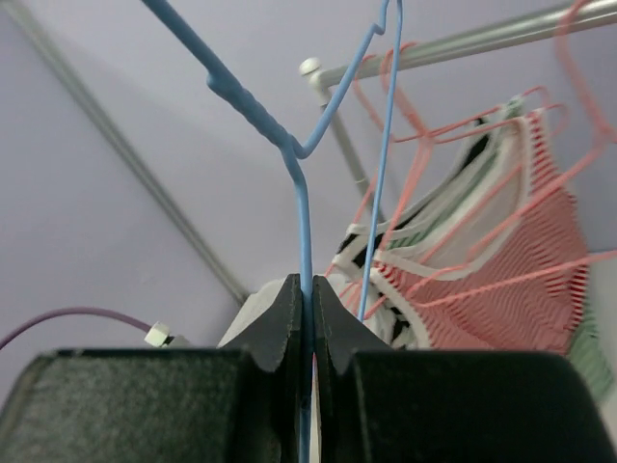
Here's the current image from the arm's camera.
What's the spatial distance between the spot at [152, 75] and the spot at [168, 314]? Use cm. Round it.
59 centimeters.
Can you tell how far the spot at [65, 131] is from the camera? Use cm. Round it.
86 centimeters.
Depth estimate for the spot at [25, 276], please. Use cm. Round it.
75 centimeters.
From where this photo was taken, how far away is the spot at [143, 234]? Use cm. Round it.
98 centimeters.
Find the depth of the spot at [168, 314]. Use cm. Round it.
101 centimeters.
Give the depth of the spot at [506, 118] relative to the camera. Use cm. Round it.
47 centimeters.
Guess how far the spot at [152, 75] is from the lens. Use cm. Round it.
80 centimeters.
If you measured straight from the spot at [65, 131] to the spot at [506, 118] with a ruler, what would you get? Use cm. Round it.
91 centimeters.
